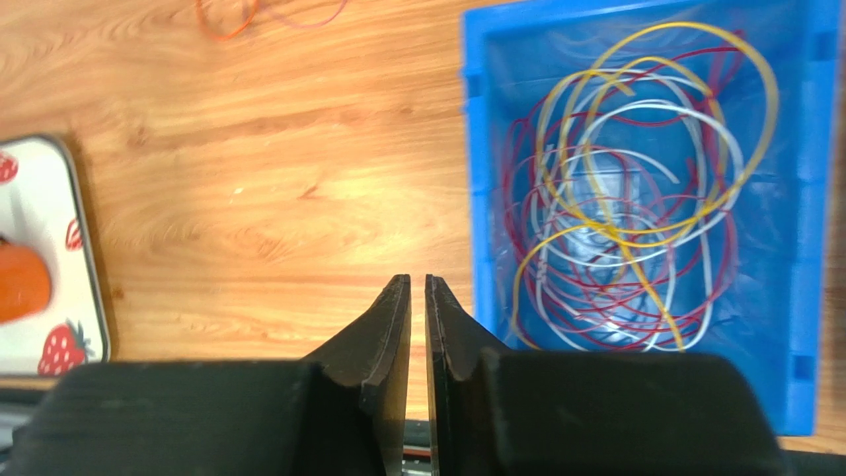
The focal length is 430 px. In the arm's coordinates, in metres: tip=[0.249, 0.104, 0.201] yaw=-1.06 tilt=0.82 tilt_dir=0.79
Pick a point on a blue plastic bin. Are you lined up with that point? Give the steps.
Blue plastic bin: pixel (533, 43)
Where the gripper would land if lowered straight down: (488, 233)
Offset right in the image ≈ 0.034 m
Offset up in the image ≈ 0.109 m
Image right, in the arm's axes = (cos(yaw), sin(yaw)) = (cos(-1.06), sin(-1.06)) = (0.489, -0.872)
Image up, in the arm's axes = (-sin(yaw), cos(yaw)) = (0.872, 0.489)
Move = offset right × image right + offset up × image up = 0.034 × (0.489, -0.872) + 0.109 × (0.872, 0.489) = (0.112, 0.024) m
Goal = tip + move = (0.249, 0.104) + (0.112, 0.024) = (0.361, 0.128) m
Length of the move = √(0.112² + 0.024²) = 0.115 m
Lined up (within 0.02 m)? 0.115 ≥ 0.02, so no
